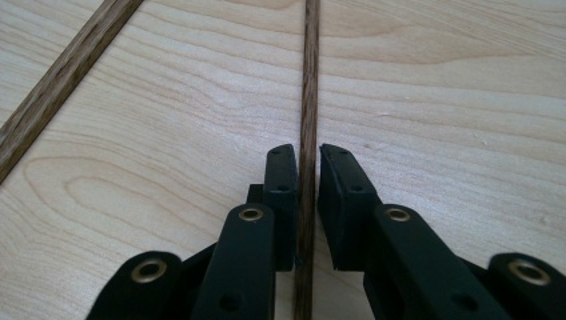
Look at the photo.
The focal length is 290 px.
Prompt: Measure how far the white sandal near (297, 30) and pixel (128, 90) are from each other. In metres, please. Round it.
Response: No white sandal in this image.

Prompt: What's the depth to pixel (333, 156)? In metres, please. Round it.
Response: 0.09 m.

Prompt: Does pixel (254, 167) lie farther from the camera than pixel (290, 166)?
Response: Yep.

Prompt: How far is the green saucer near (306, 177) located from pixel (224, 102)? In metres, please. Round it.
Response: Green saucer not found.

